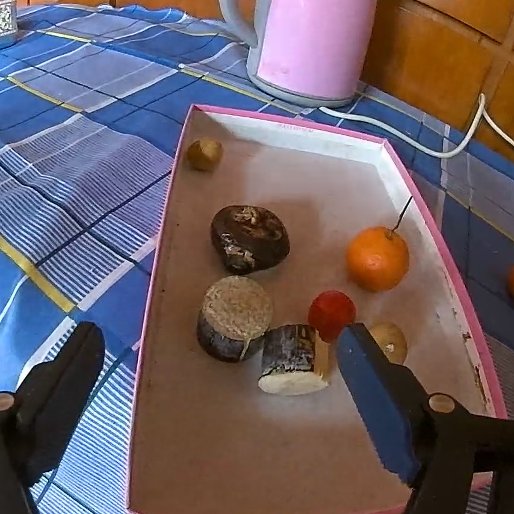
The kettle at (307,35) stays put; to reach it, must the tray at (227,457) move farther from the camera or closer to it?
farther
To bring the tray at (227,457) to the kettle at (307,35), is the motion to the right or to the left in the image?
right
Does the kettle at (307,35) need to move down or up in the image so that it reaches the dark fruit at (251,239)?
down
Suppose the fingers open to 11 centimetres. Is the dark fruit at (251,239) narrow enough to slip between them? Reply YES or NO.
YES
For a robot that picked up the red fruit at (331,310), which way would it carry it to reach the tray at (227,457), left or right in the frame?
left
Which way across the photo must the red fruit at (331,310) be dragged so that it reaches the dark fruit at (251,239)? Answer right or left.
left
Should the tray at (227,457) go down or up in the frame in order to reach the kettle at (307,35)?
up
